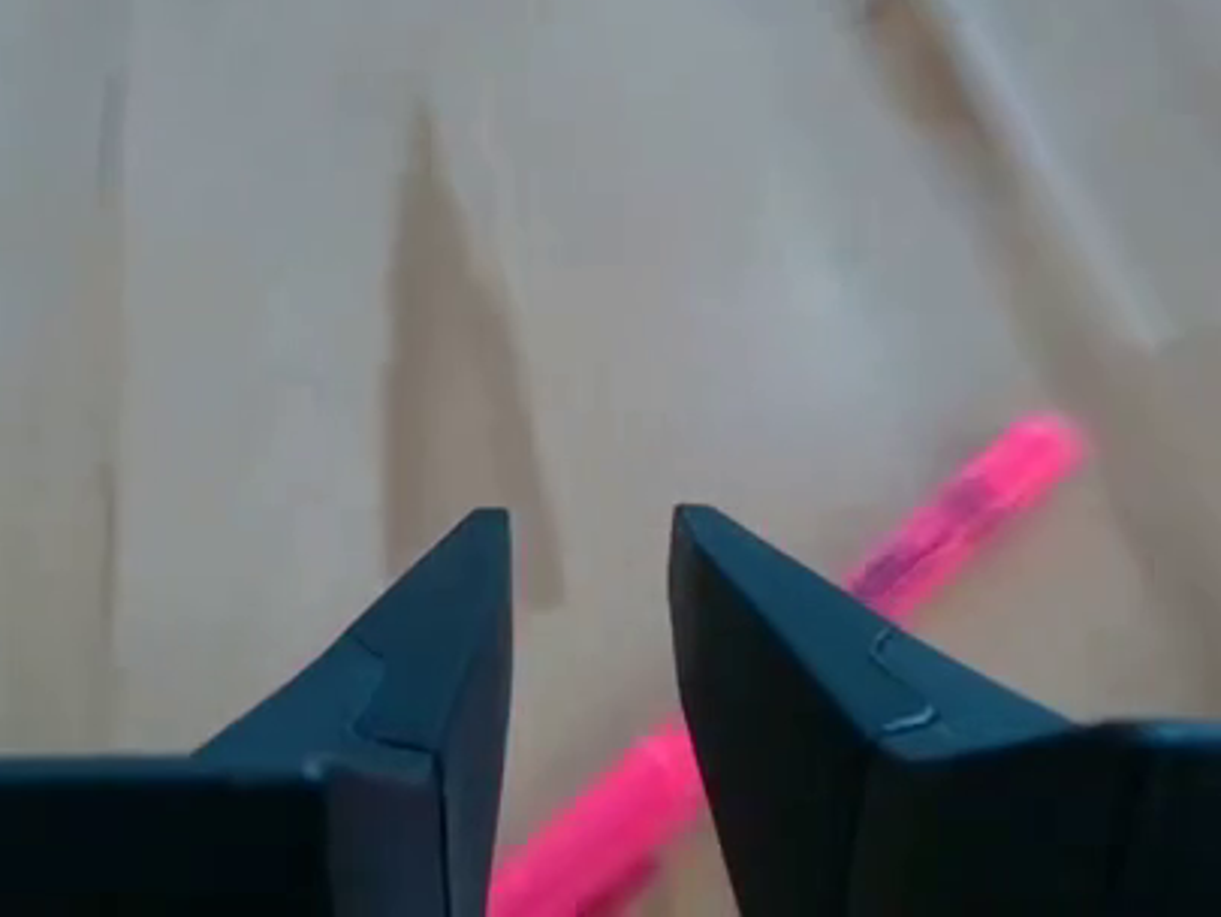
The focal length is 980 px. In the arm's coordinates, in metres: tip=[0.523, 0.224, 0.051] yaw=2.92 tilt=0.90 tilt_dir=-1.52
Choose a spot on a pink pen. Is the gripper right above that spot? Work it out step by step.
Pink pen: pixel (957, 526)
Going straight down, the gripper lands at: (666, 644)
Error right in the picture: about 0.044 m
Error up in the picture: about 0.014 m
Picture right, in the arm's axes = (cos(yaw), sin(yaw)) = (cos(2.92), sin(2.92)) = (-0.976, 0.220)
Picture up, in the arm's axes = (-sin(yaw), cos(yaw)) = (-0.220, -0.976)
Move = error right * picture right + error up * picture up = 0.044 * (-0.976, 0.220) + 0.014 * (-0.220, -0.976) = (-0.046, -0.004) m
Goal = tip + move = (0.523, 0.224) + (-0.046, -0.004) = (0.477, 0.220) m
Distance to move = sqrt((-0.046)^2 + (-0.004)^2) = 0.046 m
Lined up (within 0.02 m)? 0.046 >= 0.02, so no
